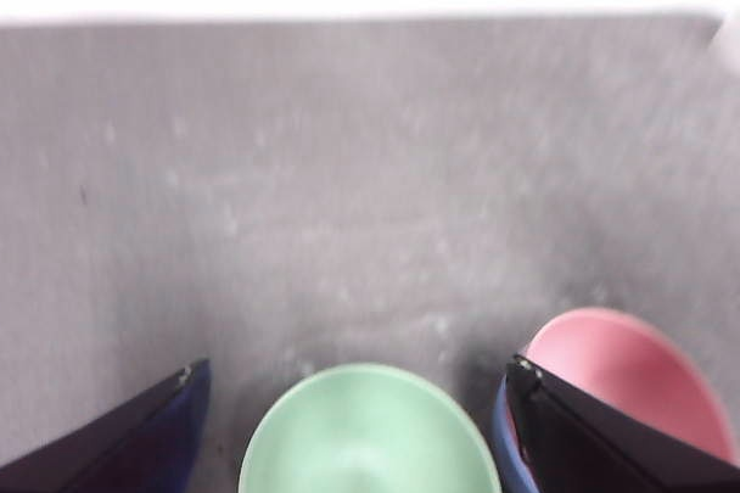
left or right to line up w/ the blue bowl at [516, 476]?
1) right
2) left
1

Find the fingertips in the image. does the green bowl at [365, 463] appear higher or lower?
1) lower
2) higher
1

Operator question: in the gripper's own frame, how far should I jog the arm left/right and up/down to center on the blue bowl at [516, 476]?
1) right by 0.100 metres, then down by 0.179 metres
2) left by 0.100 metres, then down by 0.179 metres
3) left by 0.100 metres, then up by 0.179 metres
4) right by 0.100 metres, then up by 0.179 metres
1

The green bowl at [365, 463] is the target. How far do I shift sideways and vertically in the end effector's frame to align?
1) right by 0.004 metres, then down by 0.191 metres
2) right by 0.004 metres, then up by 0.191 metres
1

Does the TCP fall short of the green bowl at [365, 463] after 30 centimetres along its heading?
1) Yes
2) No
2

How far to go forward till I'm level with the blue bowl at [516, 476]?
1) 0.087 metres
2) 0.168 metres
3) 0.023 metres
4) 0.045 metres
2

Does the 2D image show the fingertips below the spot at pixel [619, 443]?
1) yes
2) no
2

